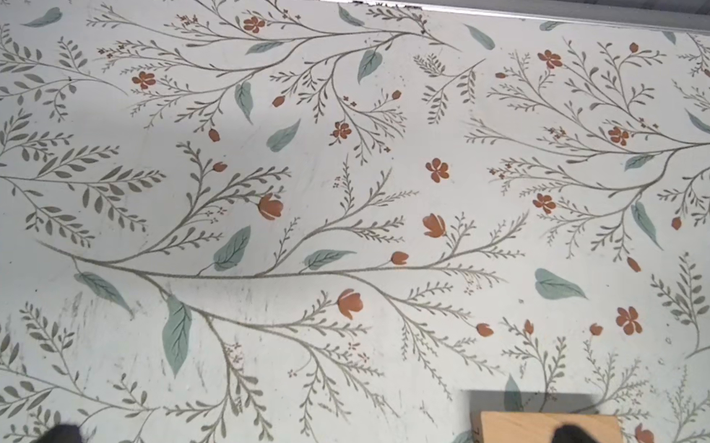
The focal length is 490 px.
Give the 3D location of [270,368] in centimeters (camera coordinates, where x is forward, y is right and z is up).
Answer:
(27.0, -4.7, -7.4)

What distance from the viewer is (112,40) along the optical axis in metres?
0.33

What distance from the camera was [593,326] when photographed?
31.4 cm

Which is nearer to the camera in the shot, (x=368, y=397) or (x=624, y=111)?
(x=368, y=397)

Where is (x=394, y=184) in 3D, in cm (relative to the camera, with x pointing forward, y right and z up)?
(32.8, 2.5, 2.4)

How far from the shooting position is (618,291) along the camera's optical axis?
1.070 ft

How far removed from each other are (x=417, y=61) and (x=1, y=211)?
0.979 feet

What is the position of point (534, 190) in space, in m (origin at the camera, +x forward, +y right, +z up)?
(0.345, 0.121, 0.021)

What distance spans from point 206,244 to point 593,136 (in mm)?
286

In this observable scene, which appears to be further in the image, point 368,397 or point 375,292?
point 375,292

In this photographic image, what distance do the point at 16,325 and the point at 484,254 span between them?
273 millimetres

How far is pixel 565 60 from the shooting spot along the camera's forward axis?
15.73 inches

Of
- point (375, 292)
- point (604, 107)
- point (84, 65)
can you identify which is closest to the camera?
point (375, 292)

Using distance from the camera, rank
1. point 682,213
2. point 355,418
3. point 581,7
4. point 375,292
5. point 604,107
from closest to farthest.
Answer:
point 355,418 < point 375,292 < point 682,213 < point 604,107 < point 581,7

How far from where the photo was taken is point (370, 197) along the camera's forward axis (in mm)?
321

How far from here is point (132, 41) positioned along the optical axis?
0.33m

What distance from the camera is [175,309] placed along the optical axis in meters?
0.27

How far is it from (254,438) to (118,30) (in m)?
0.28

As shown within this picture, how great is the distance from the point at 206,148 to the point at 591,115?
28.7cm

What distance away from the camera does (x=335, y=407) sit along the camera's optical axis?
10.59 inches

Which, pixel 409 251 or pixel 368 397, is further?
pixel 409 251

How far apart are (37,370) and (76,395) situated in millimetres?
25

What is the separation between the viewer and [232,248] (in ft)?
0.95
